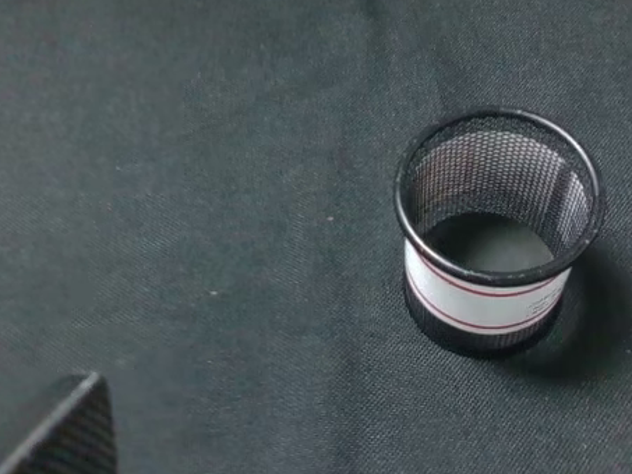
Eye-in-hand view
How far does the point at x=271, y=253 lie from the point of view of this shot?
Close to 455 millimetres.
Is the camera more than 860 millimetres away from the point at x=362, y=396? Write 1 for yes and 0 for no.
0
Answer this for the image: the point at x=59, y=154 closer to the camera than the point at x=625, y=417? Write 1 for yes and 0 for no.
0
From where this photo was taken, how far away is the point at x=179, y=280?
Around 451 millimetres.
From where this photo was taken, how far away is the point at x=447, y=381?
It's roughly 412 millimetres from the lens.
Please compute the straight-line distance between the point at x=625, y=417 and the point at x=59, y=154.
Estimated: 337 millimetres.
